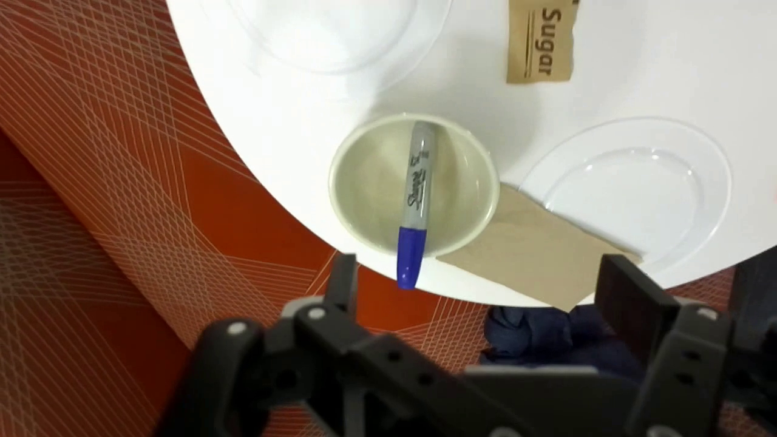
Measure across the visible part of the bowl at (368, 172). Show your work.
True size ≈ 12.9 cm
Edges: (329, 179), (499, 190)
Apparent size = sqrt((499 - 329)^2 + (190 - 179)^2) = 170 px
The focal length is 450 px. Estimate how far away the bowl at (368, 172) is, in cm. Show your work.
Distance = focal length * true size / apparent size = 450 * 12.9 / 170 = 34.1 cm
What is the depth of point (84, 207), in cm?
76.4
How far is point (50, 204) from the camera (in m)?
0.74
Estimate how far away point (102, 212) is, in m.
0.77
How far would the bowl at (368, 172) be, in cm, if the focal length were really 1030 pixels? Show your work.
Distance = focal length * true size / apparent size = 1030 * 12.9 / 170 = 78.2 cm
